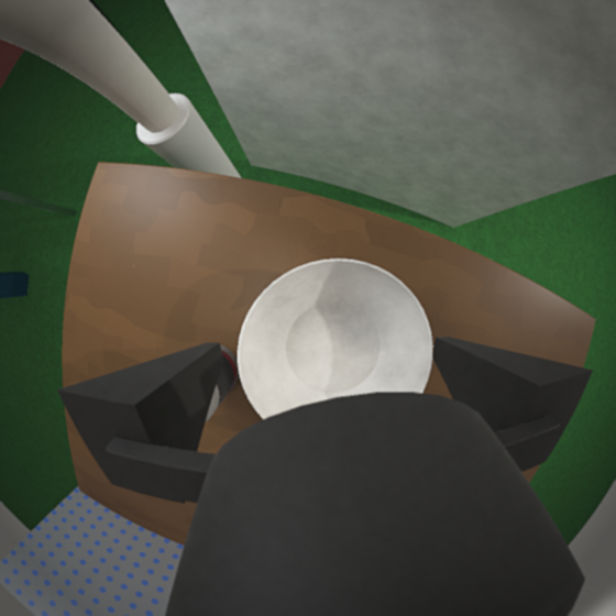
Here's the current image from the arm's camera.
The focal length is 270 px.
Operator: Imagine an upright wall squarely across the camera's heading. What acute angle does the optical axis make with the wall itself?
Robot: 5°
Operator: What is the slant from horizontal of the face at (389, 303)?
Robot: 48°
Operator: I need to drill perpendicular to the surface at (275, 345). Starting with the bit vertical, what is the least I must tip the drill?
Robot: 40°
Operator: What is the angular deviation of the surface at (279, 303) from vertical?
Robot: 42°
